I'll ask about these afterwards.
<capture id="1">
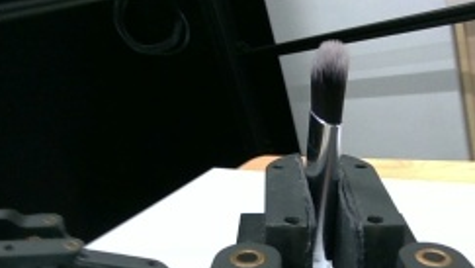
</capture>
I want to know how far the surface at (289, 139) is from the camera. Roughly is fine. The estimated depth of the surface at (289, 139) from the camera is 1.7 m.
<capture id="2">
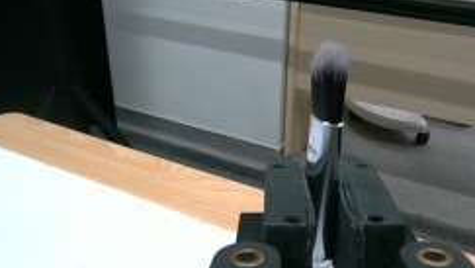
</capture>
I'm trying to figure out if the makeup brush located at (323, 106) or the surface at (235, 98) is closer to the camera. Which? In the comparison between the makeup brush located at (323, 106) and the surface at (235, 98), the closer to the camera is the makeup brush located at (323, 106).
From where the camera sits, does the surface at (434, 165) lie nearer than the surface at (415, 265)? no
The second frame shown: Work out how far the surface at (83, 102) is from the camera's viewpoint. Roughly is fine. Along the camera's viewing axis, the surface at (83, 102) is 1.6 m out.
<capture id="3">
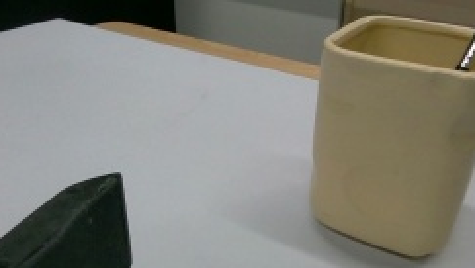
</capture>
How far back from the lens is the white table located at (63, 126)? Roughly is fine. Looking through the camera, the white table located at (63, 126) is about 0.4 m away.
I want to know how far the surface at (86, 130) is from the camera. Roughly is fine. Along the camera's viewing axis, the surface at (86, 130) is 0.4 m out.
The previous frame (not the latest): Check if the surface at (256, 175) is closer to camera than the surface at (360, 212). no
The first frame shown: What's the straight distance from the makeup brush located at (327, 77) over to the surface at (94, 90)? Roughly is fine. The actual distance between the makeup brush located at (327, 77) and the surface at (94, 90) is close to 1.4 m.
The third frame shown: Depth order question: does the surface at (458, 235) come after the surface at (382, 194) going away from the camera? yes
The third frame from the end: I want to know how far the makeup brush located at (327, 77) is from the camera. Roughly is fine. The image puts the makeup brush located at (327, 77) at a depth of 0.1 m.
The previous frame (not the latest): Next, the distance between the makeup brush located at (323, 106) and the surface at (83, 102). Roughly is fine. From the makeup brush located at (323, 106) to the surface at (83, 102) it is 1.6 m.
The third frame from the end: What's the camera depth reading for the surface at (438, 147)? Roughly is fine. The camera sees the surface at (438, 147) at a depth of 1.5 m.
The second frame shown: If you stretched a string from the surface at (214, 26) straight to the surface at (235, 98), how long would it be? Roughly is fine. Straight-line distance, the surface at (214, 26) to the surface at (235, 98): 0.3 m.
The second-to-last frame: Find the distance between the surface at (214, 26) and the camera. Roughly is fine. The surface at (214, 26) has a depth from the camera of 1.5 m.
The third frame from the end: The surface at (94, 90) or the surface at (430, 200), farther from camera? Of the surface at (94, 90) and the surface at (430, 200), the one with the larger depth is the surface at (94, 90).
